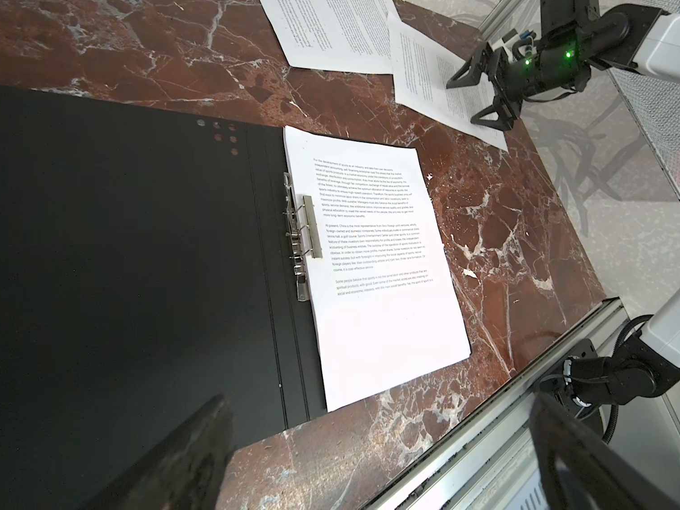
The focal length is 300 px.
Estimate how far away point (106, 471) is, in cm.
20.7
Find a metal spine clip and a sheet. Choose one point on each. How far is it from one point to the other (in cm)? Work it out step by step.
Metal spine clip: at (302, 235), depth ≈ 32.7 cm
Sheet: at (386, 308), depth ≈ 36.2 cm
Difference in the image plane ≈ 12.2 cm
Depth difference = 36.2 − 32.7 = 3.5 cm
Total distance = √(difference in the image plane² + depth difference²) = √(12.2² + 3.5²) = 12.7 cm
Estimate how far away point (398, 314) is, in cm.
36.8
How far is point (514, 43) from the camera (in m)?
0.54
